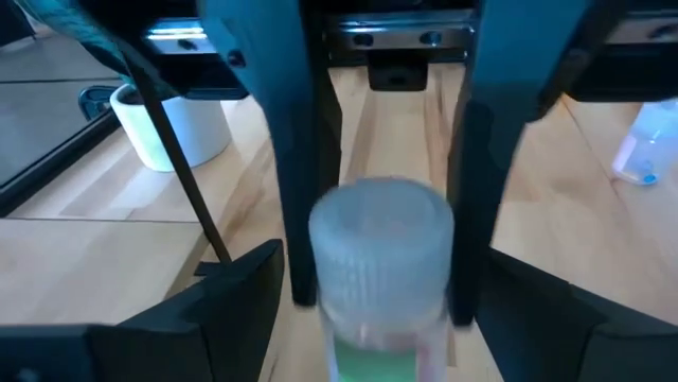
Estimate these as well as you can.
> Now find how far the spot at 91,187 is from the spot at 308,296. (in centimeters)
Straight line: 35.6 centimeters.
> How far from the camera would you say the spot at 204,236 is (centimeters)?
It's 21.7 centimeters away.
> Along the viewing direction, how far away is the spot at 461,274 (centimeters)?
Roughly 8.9 centimeters from the viewpoint.
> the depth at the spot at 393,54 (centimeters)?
10.5 centimeters or so.
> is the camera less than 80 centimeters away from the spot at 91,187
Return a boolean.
True
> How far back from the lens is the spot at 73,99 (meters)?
The camera is 2.730 meters from the spot at 73,99.
